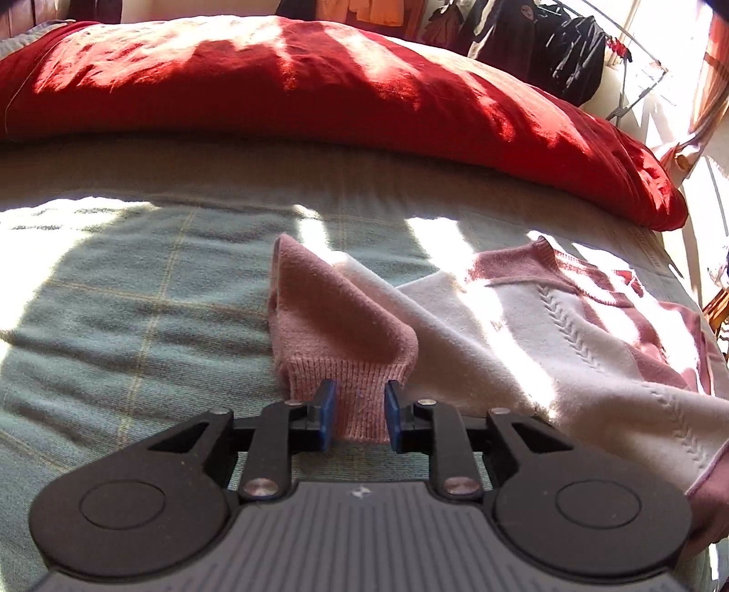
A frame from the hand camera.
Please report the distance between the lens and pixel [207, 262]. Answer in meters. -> 0.28 meters.
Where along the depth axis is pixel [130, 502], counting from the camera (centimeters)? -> About 5 centimeters from the camera.
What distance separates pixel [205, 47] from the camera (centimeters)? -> Roughly 37 centimeters from the viewpoint.
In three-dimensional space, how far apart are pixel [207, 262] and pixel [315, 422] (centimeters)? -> It comes to 23 centimeters.
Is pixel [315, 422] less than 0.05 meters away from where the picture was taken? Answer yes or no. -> No
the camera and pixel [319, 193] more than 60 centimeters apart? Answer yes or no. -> No
